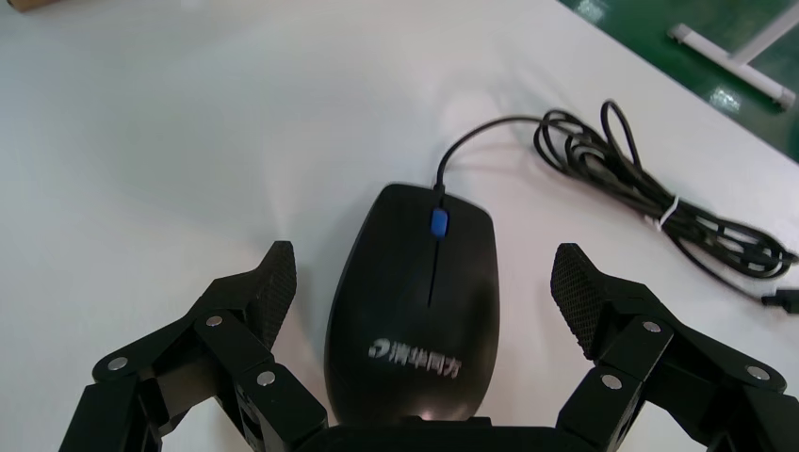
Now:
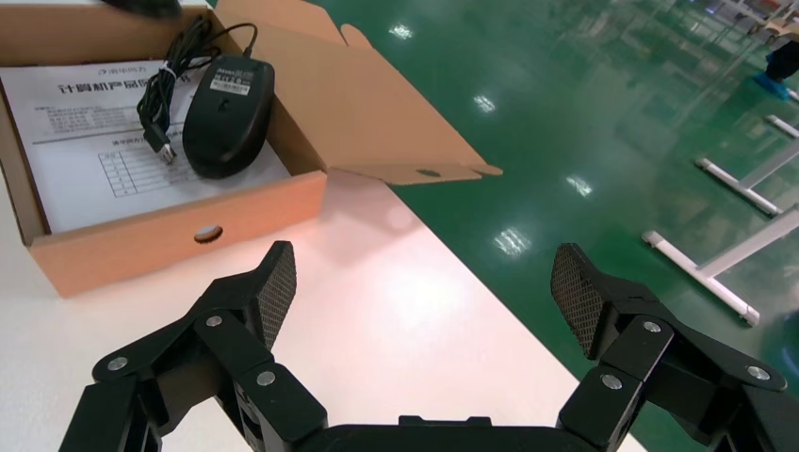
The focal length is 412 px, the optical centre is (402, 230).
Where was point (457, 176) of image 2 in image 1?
out of view
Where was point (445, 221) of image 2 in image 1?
hidden
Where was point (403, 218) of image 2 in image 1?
out of view
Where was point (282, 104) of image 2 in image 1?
out of view
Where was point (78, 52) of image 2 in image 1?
out of view
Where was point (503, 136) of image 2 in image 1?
out of view
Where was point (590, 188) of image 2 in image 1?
out of view
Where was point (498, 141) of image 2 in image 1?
out of view
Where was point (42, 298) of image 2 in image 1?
out of view
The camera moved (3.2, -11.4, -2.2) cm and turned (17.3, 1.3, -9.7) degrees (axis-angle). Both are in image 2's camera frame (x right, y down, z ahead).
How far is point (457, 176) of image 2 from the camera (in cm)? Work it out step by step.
Same point in image 1: out of view, so can't triangulate
Depth ≈ 35.1 cm
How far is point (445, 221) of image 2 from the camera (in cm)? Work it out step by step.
Same point in image 1: hidden, so can't triangulate
Depth ≈ 146.5 cm
